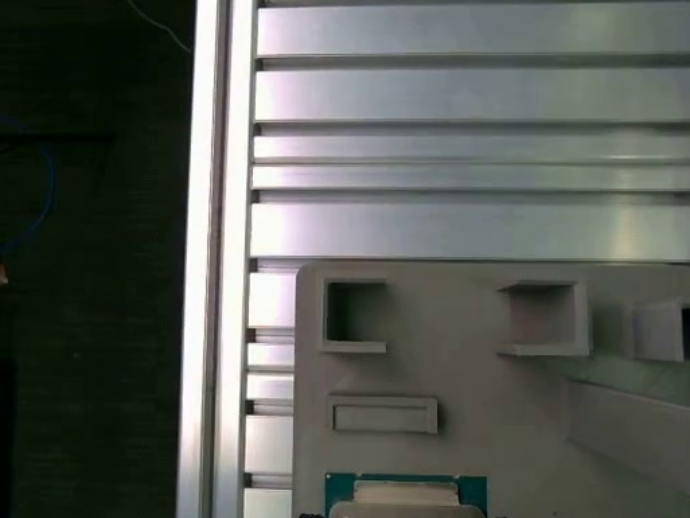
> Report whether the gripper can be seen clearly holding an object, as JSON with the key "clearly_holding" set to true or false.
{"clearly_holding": false}
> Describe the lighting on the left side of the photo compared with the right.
Much darker on the left
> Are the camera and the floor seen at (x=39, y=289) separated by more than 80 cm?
yes
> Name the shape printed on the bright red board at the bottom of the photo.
The board is teal green, not red
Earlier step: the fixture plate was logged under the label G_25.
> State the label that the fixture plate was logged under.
The fixture plate was logged under the label G_25.
